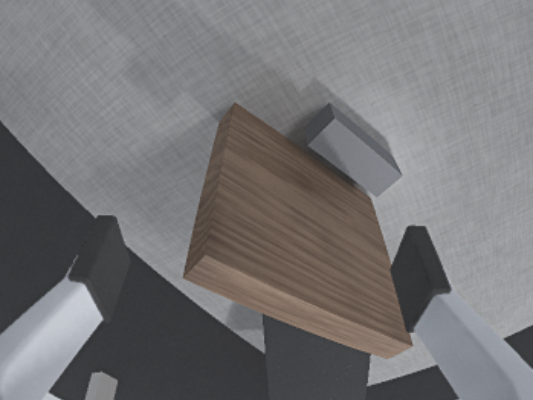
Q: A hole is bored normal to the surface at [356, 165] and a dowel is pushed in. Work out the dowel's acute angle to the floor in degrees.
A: 90°
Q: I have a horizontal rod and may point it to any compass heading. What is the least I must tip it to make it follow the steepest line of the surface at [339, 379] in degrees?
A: 27°
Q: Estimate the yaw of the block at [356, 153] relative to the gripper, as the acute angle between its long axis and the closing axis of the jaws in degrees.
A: 36°
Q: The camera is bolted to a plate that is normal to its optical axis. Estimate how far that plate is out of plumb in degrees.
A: 50°
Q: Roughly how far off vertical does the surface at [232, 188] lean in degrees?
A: 0°
